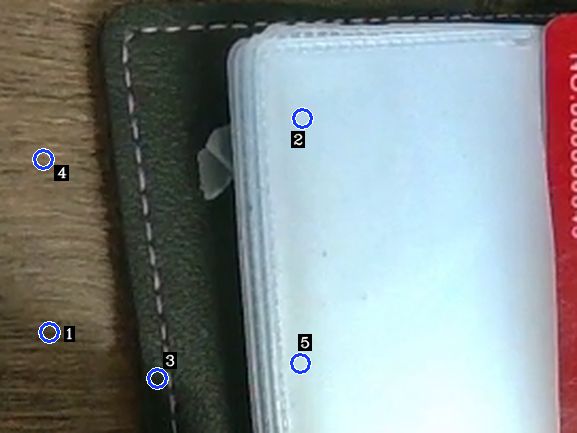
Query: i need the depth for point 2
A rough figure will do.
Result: Close to 10 centimeters.
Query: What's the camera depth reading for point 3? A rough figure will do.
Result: I'd estimate 10 centimeters.
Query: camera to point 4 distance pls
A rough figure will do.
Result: 9 centimeters from the camera.
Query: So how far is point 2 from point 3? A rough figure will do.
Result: Around 4 centimeters.
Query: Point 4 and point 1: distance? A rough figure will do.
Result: Approximately 2 centimeters.
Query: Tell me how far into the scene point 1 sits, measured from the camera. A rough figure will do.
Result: Somewhere near 9 centimeters.
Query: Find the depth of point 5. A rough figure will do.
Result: 10 centimeters from the camera.
